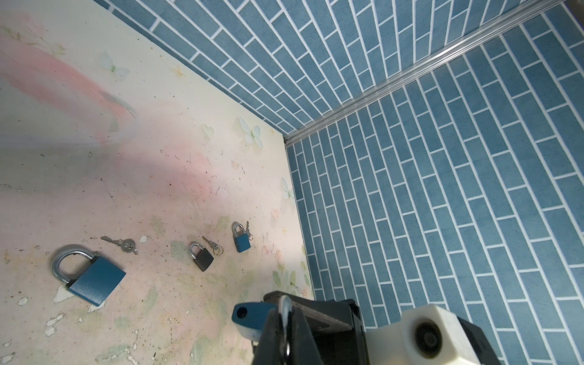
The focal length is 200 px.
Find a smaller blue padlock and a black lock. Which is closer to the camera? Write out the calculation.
Smaller blue padlock: at (242, 237), depth ≈ 49.4 cm
Black lock: at (201, 257), depth ≈ 39.4 cm
Compare the depths: 39.4 < 49.4
Closer to the camera: black lock
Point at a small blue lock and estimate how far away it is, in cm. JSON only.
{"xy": [98, 280], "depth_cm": 25.8}
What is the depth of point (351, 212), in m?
0.753
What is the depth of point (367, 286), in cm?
70.0
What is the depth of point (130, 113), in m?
0.363
